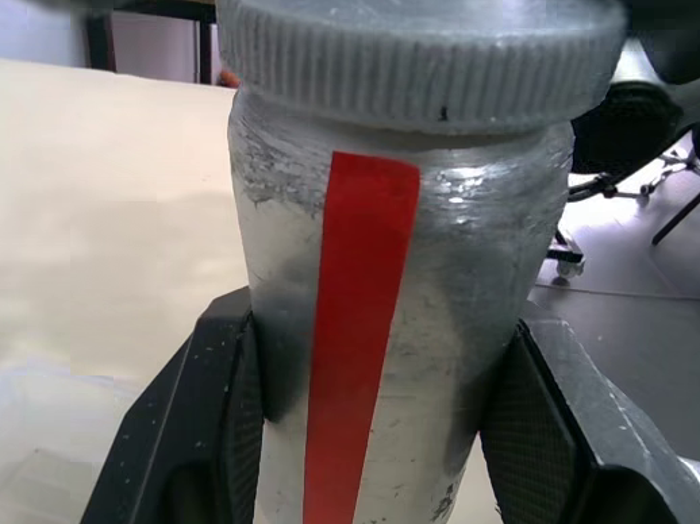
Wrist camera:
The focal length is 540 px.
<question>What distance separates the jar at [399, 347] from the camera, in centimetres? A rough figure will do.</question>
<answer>7 centimetres</answer>
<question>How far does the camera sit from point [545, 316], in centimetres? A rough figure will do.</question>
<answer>8 centimetres</answer>
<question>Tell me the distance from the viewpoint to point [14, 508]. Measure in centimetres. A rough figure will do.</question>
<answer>20 centimetres</answer>
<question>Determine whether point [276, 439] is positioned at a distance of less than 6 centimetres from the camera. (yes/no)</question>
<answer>no</answer>
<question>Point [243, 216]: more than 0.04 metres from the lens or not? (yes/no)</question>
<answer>yes</answer>
